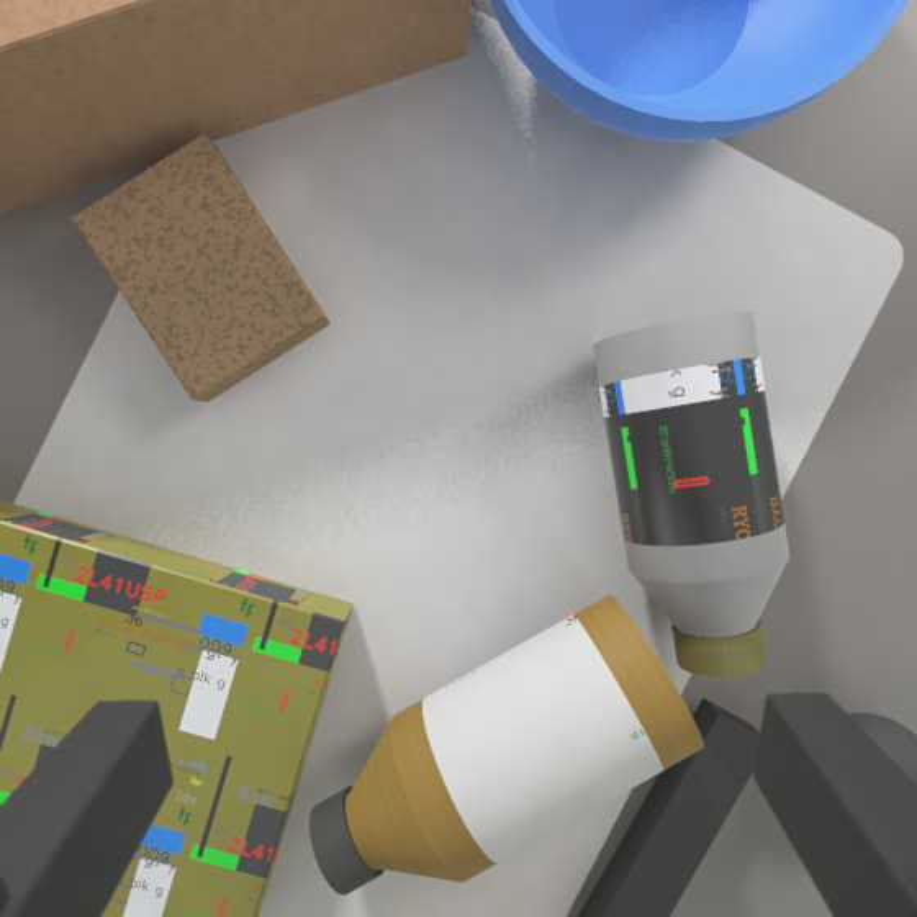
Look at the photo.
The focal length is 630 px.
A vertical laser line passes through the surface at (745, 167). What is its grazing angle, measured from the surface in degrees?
Approximately 90°
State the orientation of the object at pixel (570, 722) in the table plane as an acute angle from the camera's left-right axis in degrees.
Approximately 29°
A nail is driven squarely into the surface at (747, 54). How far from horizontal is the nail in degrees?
Approximately 54°
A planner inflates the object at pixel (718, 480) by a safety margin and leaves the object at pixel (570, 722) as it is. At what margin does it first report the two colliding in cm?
Approximately 1 centimeter
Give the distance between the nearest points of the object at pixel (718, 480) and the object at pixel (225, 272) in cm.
Approximately 10 centimeters
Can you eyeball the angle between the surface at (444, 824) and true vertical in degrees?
Approximately 84°
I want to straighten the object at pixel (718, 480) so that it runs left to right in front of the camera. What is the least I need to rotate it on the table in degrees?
Approximately 80°
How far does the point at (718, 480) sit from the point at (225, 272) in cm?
Approximately 18 centimeters
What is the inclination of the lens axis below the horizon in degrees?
Approximately 88°
